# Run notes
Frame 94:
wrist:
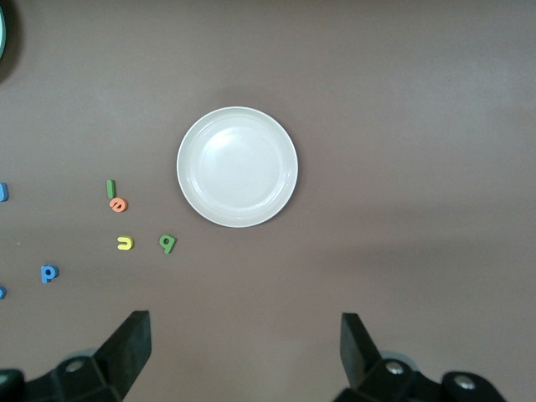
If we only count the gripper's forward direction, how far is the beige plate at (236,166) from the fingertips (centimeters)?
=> ~40.1 cm.
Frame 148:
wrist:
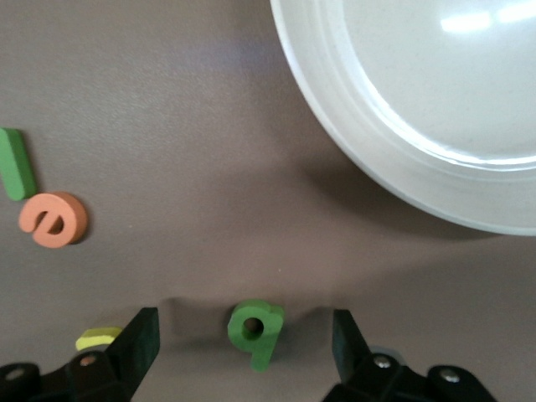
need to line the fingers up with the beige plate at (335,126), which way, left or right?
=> Right.
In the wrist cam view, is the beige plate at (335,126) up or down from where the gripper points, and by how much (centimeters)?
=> 9.1 cm up.
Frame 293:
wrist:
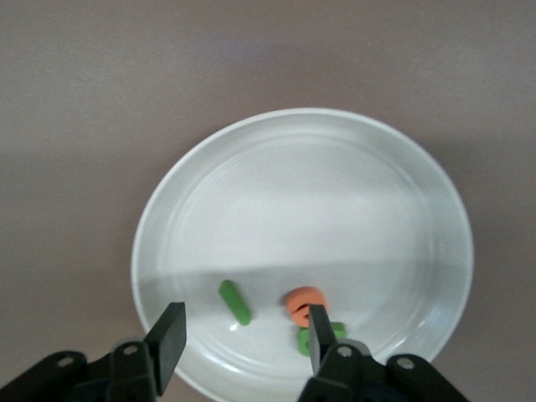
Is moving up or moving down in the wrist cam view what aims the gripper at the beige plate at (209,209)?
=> Up.
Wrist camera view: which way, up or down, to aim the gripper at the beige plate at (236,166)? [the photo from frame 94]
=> Up.
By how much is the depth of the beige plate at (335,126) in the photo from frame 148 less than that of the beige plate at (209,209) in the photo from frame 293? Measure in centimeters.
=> 8.5 cm.
